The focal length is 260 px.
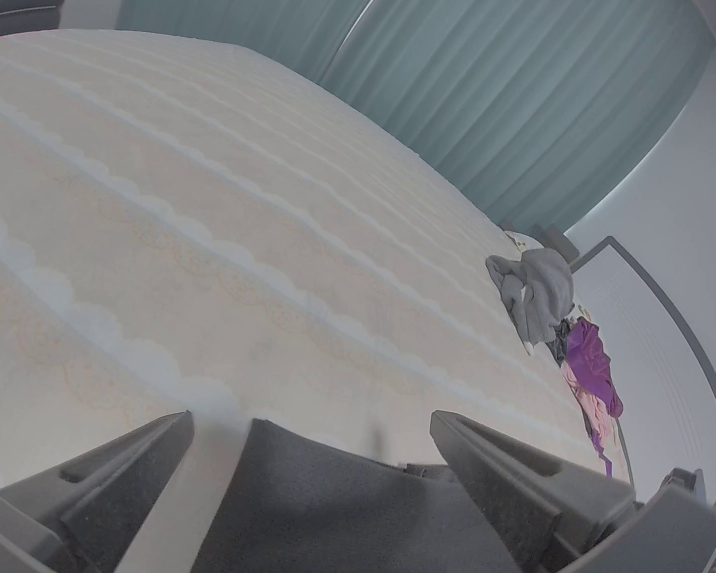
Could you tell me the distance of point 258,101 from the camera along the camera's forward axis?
34.2cm

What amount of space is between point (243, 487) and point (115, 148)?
0.22m

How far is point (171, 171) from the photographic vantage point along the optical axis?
145mm

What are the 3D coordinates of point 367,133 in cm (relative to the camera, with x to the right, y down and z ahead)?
(3.8, -41.8, 66.3)

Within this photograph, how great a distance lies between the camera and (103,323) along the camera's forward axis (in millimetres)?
73

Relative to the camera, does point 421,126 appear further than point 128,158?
Yes

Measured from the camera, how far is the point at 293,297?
148mm

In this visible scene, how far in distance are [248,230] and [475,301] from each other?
0.29 metres

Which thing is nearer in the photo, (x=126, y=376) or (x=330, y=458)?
(x=126, y=376)

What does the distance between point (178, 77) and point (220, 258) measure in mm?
349

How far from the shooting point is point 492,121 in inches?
46.79

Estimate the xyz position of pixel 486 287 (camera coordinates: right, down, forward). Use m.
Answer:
(0.209, 0.001, 0.410)

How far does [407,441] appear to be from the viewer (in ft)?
0.44

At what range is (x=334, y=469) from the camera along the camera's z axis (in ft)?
0.30

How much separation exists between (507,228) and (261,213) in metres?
1.74

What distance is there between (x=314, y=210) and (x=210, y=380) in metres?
0.17

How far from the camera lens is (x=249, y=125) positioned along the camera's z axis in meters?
0.26

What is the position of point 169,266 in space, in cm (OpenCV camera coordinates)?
(-9.2, -1.1, 10.7)

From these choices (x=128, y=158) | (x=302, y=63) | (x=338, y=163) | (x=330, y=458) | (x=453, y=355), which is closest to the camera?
(x=330, y=458)

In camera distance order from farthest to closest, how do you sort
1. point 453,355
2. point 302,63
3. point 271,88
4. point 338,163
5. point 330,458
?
point 302,63, point 271,88, point 338,163, point 453,355, point 330,458

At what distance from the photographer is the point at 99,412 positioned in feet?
0.18

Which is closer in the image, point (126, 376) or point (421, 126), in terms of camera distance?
point (126, 376)

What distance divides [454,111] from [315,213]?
140.2cm
